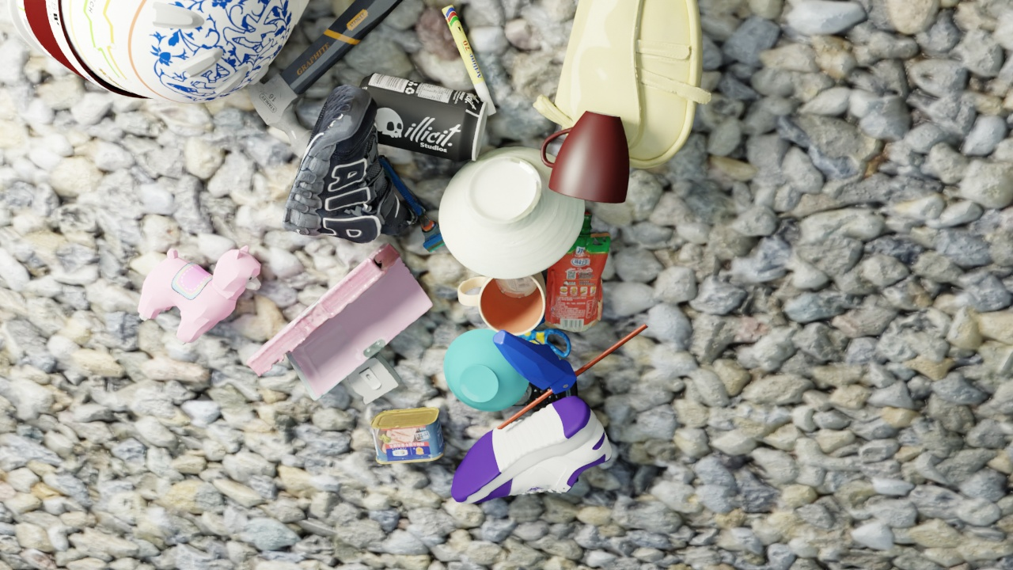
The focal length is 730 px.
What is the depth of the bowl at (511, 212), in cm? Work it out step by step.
Endpoints: (438, 212), (584, 212)
Actual size ≈ 17.1 cm
Size in the image = 584 - 438 = 146 px
Depth = focal length · actual size / size in the image = 730 · 17.1 / 146 = 85.5 cm
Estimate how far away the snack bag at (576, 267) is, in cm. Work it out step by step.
Endpoints: (586, 212), (571, 331)
Actual size ≈ 15.4 cm
Size in the image = √((586 - 571)² + (331 - 212)²) = 120 px
Depth = focal length · actual size / size in the image = 730 · 15.4 / 120 = 93.7 cm
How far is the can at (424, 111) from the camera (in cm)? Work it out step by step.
Endpoints: (360, 85), (486, 114)
Actual size ≈ 15.3 cm
Size in the image = √((486 - 360)² + (114 - 85)²) = 129 px
Depth = focal length · actual size / size in the image = 730 · 15.3 / 129 = 86.6 cm
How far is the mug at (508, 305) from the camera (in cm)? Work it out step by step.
Endpoints: (457, 295), (546, 295)
Actual size ≈ 11.2 cm
Size in the image = 546 - 457 = 89 px
Depth = focal length · actual size / size in the image = 730 · 11.2 / 89 = 91.9 cm
